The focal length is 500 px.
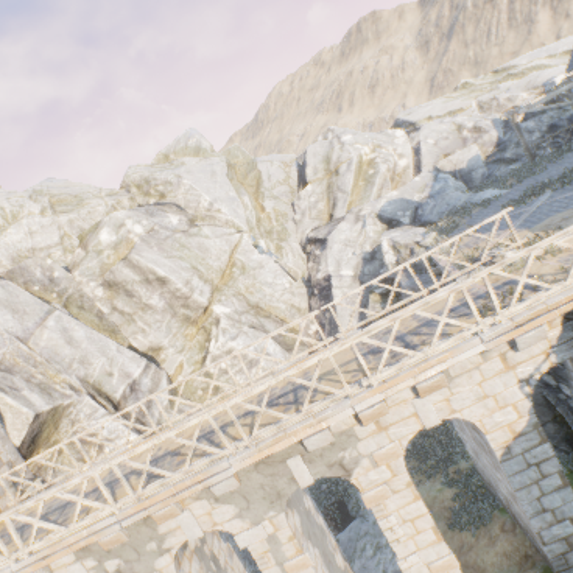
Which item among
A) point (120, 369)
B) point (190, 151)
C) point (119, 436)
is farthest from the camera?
point (190, 151)

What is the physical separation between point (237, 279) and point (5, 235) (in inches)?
507

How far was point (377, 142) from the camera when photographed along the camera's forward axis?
32659 millimetres

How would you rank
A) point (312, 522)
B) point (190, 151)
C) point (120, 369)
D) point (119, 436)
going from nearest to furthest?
point (312, 522), point (119, 436), point (120, 369), point (190, 151)

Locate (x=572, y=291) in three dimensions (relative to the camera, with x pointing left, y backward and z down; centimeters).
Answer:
(-569, -1075, 11)

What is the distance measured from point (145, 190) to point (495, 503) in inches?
1036

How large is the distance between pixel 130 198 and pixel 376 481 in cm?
2578

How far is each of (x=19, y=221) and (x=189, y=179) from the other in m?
10.6

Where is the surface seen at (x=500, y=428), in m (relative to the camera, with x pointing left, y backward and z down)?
(-4.60, -11.42, 3.12)

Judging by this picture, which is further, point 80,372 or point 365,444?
point 80,372

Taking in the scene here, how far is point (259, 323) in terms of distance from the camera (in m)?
27.6

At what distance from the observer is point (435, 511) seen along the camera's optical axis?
16.9 meters

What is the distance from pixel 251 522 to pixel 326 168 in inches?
991

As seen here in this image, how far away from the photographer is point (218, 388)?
26.1 m

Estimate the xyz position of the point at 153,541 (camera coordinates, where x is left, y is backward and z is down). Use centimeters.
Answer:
(322, -1154, 607)

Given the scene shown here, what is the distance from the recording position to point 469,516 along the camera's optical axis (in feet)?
50.6

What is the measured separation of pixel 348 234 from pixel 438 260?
10.4 m

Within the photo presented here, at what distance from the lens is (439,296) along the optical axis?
10.7 meters

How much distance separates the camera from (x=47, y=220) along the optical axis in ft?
88.8

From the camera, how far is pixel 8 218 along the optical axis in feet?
87.6

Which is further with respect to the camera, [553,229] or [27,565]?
[553,229]

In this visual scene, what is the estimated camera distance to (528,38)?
74.5 meters

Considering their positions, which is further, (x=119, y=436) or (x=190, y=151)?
(x=190, y=151)
